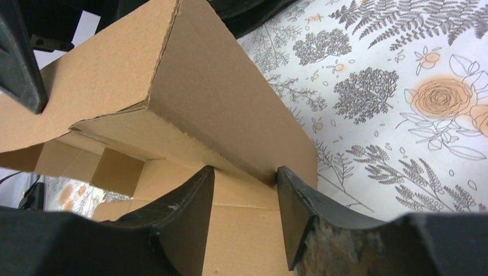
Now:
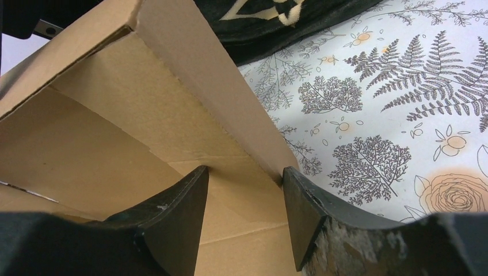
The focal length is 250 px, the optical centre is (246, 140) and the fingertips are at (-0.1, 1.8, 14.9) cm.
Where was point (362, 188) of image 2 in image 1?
[364, 109]
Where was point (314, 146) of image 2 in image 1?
[317, 88]
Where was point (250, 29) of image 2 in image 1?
[238, 4]
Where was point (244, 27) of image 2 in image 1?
[233, 4]
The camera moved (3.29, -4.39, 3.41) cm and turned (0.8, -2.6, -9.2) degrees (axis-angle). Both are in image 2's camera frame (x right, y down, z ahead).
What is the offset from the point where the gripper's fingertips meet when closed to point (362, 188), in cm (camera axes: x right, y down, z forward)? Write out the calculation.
Match in image 1: (364, 109)
Lens distortion: small
Without the rotation = (364, 109) rotated by (-0.8, 2.6, 9.2) degrees = (381, 132)
Disparity in y = 132 - 188 = -56 px
Pixels from centre = 132 - 140 = -8 px
Depth = (focal length * move down - pixels from centre * move ahead) / disparity = (250 * (-4.39) - (-8) * 3.41) / (-56) = (-1097.5 - (-27.28)) / (-56) = -1070.22 / (-56) = 19.1 cm
Right of the camera = (x - centre x) * depth / focal length = (362 - 246) * 19.1 / 250 = 8.9 cm
Down from the camera = (y - centre y) * depth / focal length = (188 - 140) * 19.1 / 250 = 3.7 cm
Offset = (right, down, depth) - fingertips = (8.9, 3.7, 19.1) - (-0.1, 1.8, 14.9) = (9.0, 1.9, 4.2) cm
Is that point where the fingertips would close? no
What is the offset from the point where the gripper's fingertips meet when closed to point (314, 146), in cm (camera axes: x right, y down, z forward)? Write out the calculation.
Match in image 1: (317, 88)
Lens distortion: small
Without the rotation = (317, 88) rotated by (-0.8, 2.6, 9.2) degrees = (336, 104)
Disparity in y = 104 - 146 = -42 px
Pixels from centre = 104 - 140 = -36 px
Depth = (focal length * move down - pixels from centre * move ahead) / disparity = (250 * (-4.39) - (-36) * 3.41) / (-42) = (-1097.5 - (-122.76)) / (-42) = -974.74 / (-42) = 23.2 cm
Right of the camera = (x - centre x) * depth / focal length = (314 - 246) * 23.2 / 250 = 6.3 cm
Down from the camera = (y - centre y) * depth / focal length = (146 - 140) * 23.2 / 250 = 0.6 cm
Offset = (right, down, depth) - fingertips = (6.3, 0.6, 23.2) - (-0.1, 1.8, 14.9) = (6.4, -1.2, 8.3) cm
Is that point where the fingertips would close? no
